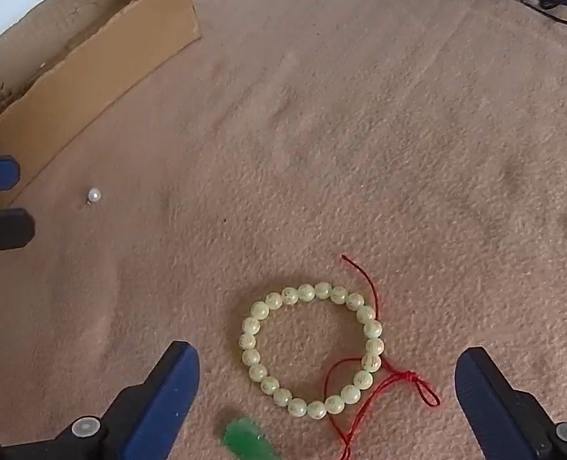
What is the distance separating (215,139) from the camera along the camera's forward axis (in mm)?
239

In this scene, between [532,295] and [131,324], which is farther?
[131,324]

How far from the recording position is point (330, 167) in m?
0.212

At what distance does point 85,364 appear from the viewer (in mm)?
183

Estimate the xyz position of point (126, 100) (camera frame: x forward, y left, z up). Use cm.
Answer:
(28.2, 12.1, 9.9)

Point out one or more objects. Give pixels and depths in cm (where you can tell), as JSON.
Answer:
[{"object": "green pendant", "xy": [251, 443], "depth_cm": 15.0}, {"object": "cream bead bracelet", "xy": [314, 350]}, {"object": "pink blanket", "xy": [386, 150], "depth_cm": 21.1}]

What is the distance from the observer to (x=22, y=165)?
24.7 cm

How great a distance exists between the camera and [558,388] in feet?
0.434

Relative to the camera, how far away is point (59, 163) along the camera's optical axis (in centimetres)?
26.5

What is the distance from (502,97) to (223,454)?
25.0 cm

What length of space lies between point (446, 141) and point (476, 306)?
0.096 meters

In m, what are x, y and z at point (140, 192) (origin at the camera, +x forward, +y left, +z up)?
(0.230, 0.085, 0.022)

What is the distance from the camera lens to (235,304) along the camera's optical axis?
0.603 ft

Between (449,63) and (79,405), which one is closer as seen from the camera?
(79,405)

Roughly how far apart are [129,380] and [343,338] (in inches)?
4.06

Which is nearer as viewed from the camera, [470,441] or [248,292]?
[470,441]

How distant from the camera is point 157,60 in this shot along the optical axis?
29.0 cm

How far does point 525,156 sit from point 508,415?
0.170m
